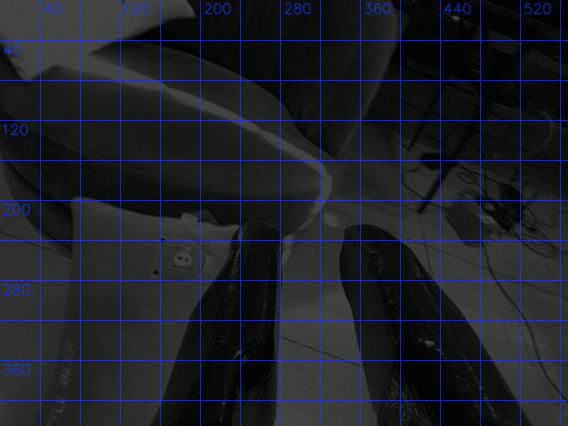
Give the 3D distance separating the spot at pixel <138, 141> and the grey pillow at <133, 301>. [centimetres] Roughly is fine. 25 centimeters.
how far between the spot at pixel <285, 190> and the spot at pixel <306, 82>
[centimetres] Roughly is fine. 28 centimeters.
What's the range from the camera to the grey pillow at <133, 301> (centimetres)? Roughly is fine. 54 centimeters.
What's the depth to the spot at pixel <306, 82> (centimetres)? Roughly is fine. 81 centimeters.
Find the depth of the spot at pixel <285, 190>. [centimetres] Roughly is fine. 68 centimeters.
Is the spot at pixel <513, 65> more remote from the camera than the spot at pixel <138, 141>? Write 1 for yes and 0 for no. 1
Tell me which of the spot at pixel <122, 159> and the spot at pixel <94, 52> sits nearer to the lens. The spot at pixel <122, 159>.
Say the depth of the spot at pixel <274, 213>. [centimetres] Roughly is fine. 70 centimeters.
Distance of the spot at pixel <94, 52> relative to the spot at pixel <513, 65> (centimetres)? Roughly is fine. 113 centimeters.
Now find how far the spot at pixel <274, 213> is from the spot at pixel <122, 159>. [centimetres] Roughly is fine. 28 centimeters.
